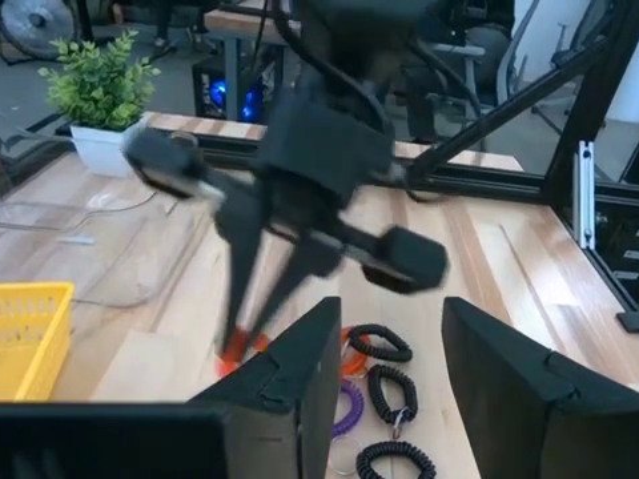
Input: If you measured straight from the point at (8, 20) to the point at (570, 139) with a ruler, what would you get? (Unit: centimeters) Return JSON.
Output: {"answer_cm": 427.6}
Input: If you measured straight from the point at (563, 383) to the point at (606, 284) with a ruler, what would you get? (Unit: centimeters) Return JSON.
Output: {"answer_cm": 52.0}
Input: If you measured straight from the point at (365, 196) to the point at (352, 252) with a ruler, what would you get? (Unit: centimeters) Return JSON.
Output: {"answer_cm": 36.8}
Input: Is the point at (365, 196) set back farther from the camera than the point at (563, 383)? Return JSON.
Output: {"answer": true}
Input: Estimate how far from the lens the point at (570, 139) is. (Unit: centimeters) Return JSON.
Output: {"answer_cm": 57.7}
Input: Estimate depth: the point at (135, 395). (Unit: centimeters) Return JSON.
Output: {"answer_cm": 32.7}
Input: Do you think the point at (352, 252) or the point at (606, 284) is closer to the camera? Return JSON.
Output: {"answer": "point at (352, 252)"}
Input: what is distance of the point at (8, 20) to the camera
(Unit: centimeters) Return JSON.
Output: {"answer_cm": 349.9}
